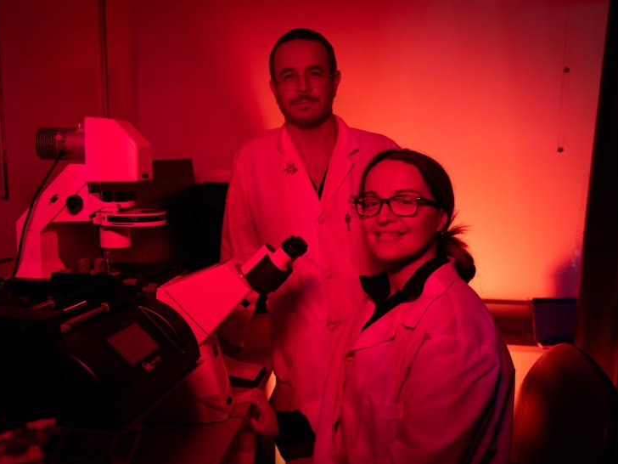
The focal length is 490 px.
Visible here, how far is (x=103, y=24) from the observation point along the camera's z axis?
88.5 inches

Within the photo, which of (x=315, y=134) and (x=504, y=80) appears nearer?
(x=315, y=134)

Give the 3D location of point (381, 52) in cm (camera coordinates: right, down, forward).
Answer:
(37, -90, 245)

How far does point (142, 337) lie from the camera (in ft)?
2.87

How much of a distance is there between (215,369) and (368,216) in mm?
530

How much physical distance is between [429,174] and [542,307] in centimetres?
150

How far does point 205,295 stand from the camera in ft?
3.83

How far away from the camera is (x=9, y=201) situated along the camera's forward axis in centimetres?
160

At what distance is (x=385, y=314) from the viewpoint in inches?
46.2

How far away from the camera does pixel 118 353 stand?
79 centimetres

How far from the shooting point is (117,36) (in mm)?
2415

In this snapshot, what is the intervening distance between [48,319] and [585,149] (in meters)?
2.49

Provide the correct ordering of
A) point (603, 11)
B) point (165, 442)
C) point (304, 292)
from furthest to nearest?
point (603, 11)
point (304, 292)
point (165, 442)

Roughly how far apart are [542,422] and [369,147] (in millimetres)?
1151

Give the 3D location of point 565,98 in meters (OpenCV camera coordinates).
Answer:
(1.26, -0.66, 2.39)

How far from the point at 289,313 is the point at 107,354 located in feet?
3.52

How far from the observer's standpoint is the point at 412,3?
2.41 meters

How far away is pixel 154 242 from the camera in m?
1.94

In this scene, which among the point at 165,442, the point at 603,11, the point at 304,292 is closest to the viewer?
the point at 165,442

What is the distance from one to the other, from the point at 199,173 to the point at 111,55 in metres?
0.69

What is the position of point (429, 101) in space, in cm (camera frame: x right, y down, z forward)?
(61, -66, 246)

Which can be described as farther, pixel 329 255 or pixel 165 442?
pixel 329 255
